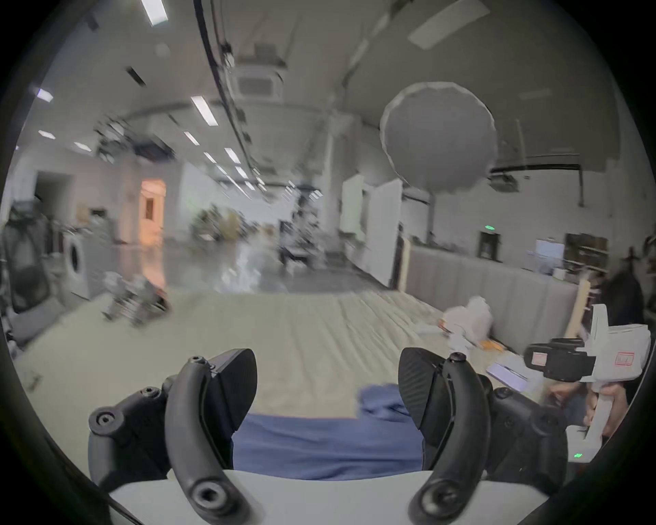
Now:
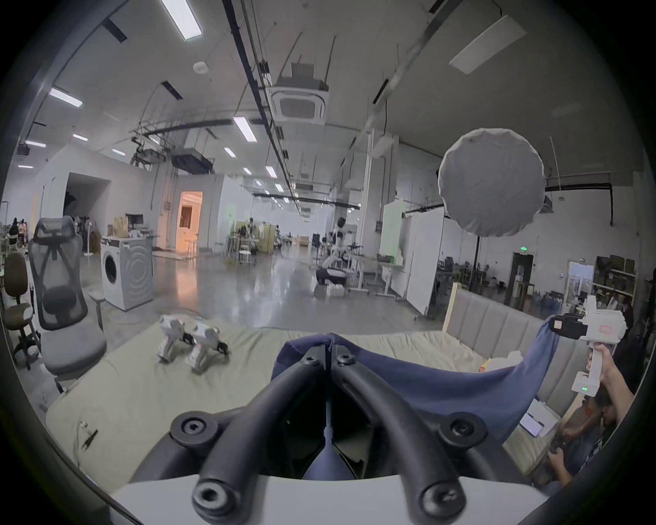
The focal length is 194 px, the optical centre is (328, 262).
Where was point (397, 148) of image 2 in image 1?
[360, 129]
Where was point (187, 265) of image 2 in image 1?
[152, 257]
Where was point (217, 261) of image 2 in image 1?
[180, 250]
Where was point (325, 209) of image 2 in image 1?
[289, 194]
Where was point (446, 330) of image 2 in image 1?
[404, 290]
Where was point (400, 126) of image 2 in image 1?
[363, 107]
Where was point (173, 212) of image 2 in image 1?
[136, 203]
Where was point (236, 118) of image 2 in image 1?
[195, 99]
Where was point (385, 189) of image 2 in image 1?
[346, 168]
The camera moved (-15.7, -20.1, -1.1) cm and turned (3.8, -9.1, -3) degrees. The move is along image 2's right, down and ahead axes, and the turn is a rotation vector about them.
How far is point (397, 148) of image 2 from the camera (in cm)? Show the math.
Same point in image 1: (360, 129)
Lens distortion: too large to triangulate
Estimated depth: about 584.9 cm
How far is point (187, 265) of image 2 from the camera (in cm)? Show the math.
Same point in image 1: (152, 257)
Lens distortion: too large to triangulate
Estimated depth: about 428.9 cm
